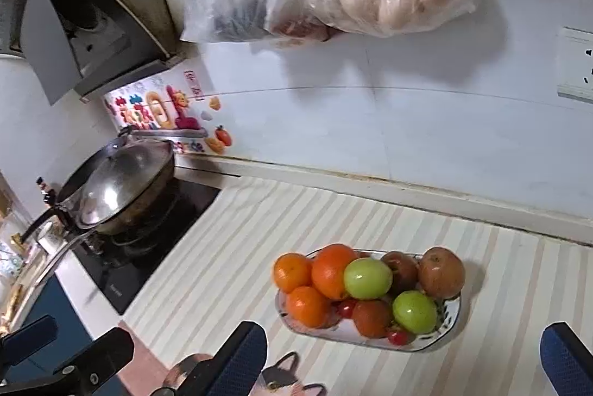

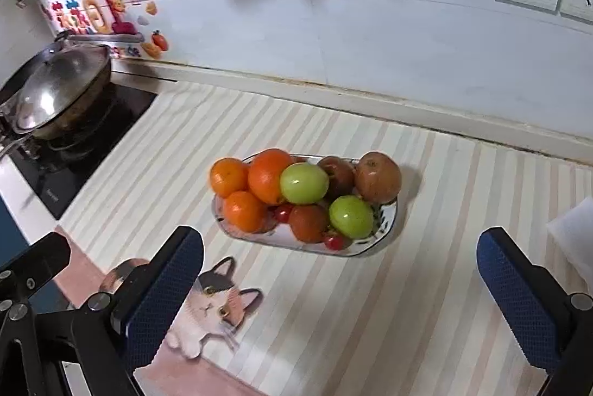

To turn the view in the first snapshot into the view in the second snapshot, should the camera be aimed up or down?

Down

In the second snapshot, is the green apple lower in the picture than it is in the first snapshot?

No

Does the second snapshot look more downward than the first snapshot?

Yes

